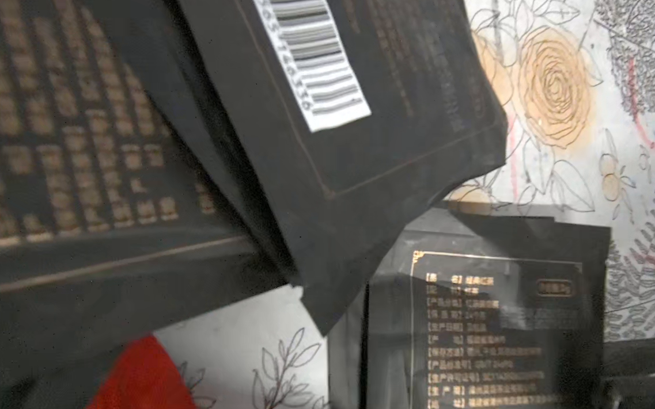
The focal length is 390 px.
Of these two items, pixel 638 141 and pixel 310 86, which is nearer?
pixel 310 86

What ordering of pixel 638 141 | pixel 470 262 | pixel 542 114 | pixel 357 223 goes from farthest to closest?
1. pixel 638 141
2. pixel 542 114
3. pixel 470 262
4. pixel 357 223

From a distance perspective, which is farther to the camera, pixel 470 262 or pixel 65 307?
pixel 470 262

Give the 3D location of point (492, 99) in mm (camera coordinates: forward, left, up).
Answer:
(108, -46, 26)

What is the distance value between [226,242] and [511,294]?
82 millimetres

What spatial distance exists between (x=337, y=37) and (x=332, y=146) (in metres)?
0.022

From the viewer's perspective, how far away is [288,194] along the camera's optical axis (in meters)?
0.069

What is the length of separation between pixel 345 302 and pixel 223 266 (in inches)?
1.46

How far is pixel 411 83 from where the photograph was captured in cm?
9.1

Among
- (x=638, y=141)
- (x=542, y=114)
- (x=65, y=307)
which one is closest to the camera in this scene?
(x=65, y=307)

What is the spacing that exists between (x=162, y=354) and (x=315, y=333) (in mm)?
34

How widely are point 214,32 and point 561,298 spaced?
0.111 metres

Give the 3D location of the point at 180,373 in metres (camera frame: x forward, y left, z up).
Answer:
(0.082, 0.031, -0.034)

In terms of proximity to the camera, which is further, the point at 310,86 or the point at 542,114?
the point at 542,114

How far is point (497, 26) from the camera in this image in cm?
12.5

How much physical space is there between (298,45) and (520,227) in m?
0.077

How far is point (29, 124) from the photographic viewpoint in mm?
51

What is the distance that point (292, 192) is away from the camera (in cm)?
6.9

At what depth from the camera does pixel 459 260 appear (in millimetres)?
103

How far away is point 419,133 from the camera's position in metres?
0.090

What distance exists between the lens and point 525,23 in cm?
13.1

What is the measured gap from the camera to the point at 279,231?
0.228 ft

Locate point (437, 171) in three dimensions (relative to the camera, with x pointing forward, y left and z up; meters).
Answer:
(0.091, -0.026, 0.007)
